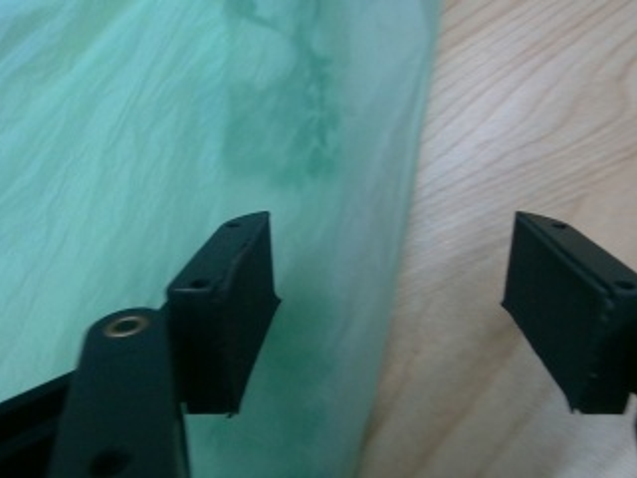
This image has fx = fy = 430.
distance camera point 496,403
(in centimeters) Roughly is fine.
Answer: Roughly 10 centimeters
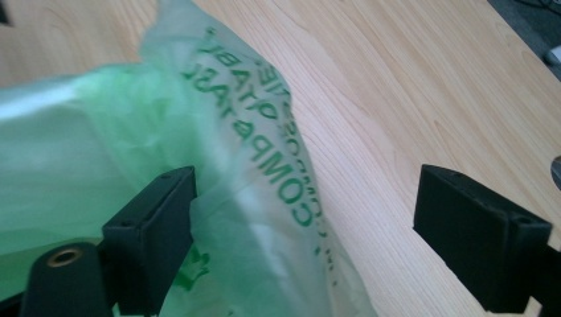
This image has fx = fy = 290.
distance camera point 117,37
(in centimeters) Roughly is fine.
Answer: Roughly 27 centimeters
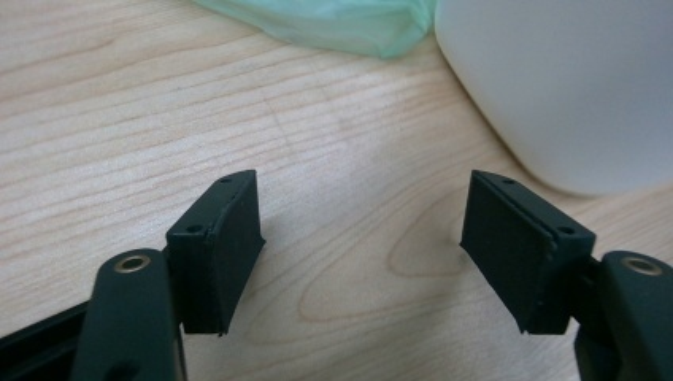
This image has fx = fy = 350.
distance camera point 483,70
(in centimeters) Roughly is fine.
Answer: Roughly 13 centimeters
